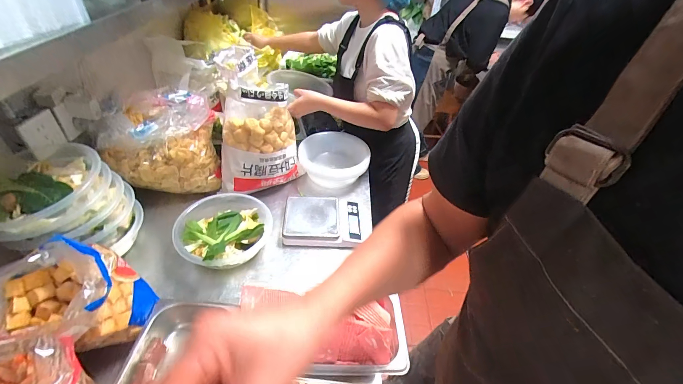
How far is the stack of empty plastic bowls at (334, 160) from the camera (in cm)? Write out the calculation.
Edge pixels: (298, 158), (370, 158)
True size ≈ 23.8 cm
Size in the image = 370 − 298 = 72 px
Focal length ≈ 310 px
Depth = focal length × true size ÷ size in the image = 310 × 23.8 ÷ 72 = 102.5 cm
